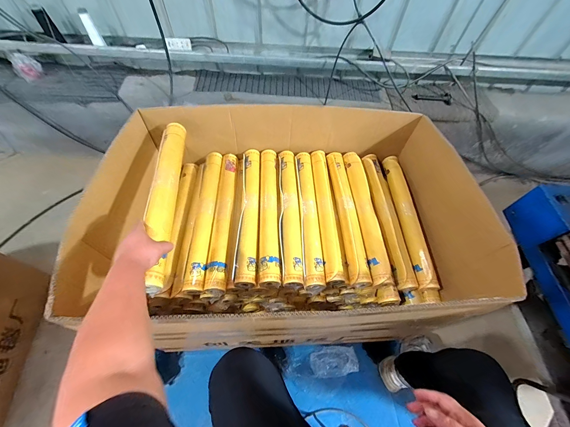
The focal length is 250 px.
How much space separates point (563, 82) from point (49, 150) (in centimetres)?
285.6

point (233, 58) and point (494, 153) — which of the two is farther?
point (494, 153)

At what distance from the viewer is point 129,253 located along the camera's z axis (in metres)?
0.44

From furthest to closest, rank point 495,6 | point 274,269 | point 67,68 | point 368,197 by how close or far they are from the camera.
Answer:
point 67,68
point 495,6
point 368,197
point 274,269

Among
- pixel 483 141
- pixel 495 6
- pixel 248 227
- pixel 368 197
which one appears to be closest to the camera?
pixel 248 227

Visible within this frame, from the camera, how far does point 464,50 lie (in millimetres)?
1197

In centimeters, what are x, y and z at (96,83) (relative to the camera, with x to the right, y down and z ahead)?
(-91.2, -63.2, 121.1)

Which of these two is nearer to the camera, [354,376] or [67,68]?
[354,376]

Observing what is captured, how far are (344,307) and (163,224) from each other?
2.189ft

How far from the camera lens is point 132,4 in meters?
1.12

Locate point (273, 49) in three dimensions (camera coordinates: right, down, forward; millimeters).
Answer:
(-56, -822, 1251)

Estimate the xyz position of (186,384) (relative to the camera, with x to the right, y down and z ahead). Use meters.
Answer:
(-0.344, 0.598, 0.873)

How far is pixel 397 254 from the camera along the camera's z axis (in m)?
0.76

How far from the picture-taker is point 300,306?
925 mm

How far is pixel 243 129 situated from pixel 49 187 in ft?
4.96

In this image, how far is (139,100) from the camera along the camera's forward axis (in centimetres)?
121.2

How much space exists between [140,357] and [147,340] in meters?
0.03

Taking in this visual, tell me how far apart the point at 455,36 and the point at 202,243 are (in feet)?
4.79

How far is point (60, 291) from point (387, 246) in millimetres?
806

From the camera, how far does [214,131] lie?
2.787 ft

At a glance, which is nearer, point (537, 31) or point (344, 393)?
point (344, 393)

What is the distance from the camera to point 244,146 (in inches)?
35.74

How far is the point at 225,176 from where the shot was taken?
2.815 ft
